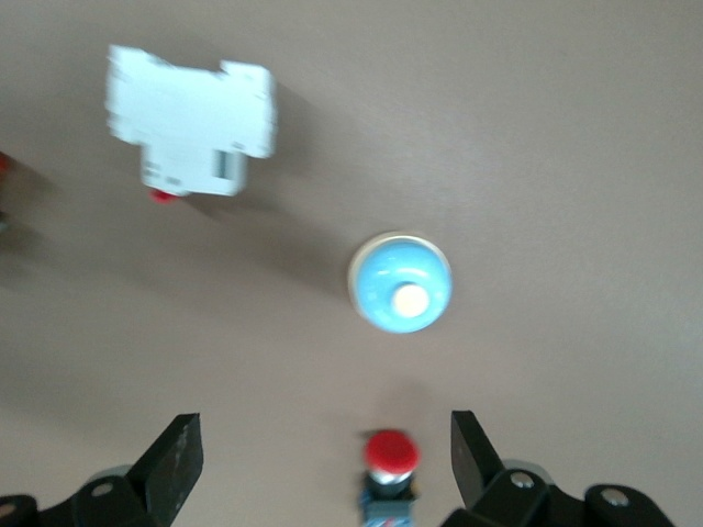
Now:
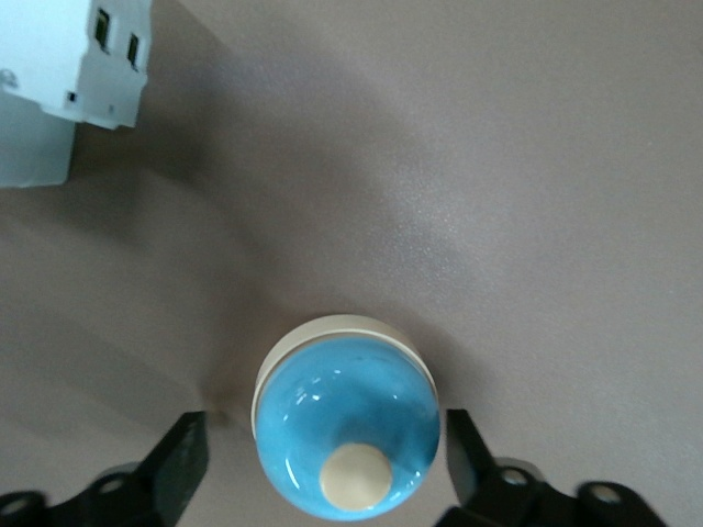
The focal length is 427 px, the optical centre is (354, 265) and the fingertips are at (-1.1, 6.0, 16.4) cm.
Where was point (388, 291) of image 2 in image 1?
[413, 216]
